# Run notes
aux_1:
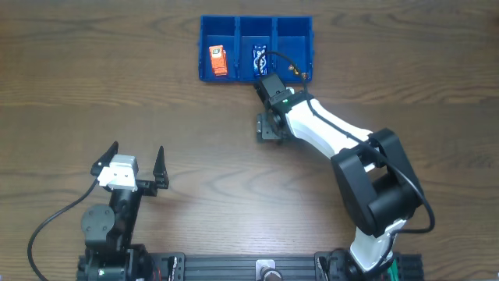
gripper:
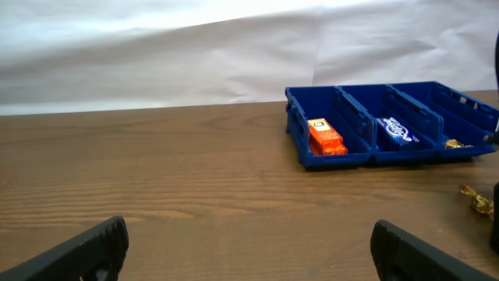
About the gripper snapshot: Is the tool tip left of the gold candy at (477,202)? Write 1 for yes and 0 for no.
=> 1
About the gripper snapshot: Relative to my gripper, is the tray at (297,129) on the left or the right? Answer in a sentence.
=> Horizontally, the tray at (297,129) is offset from the gripper to the right.
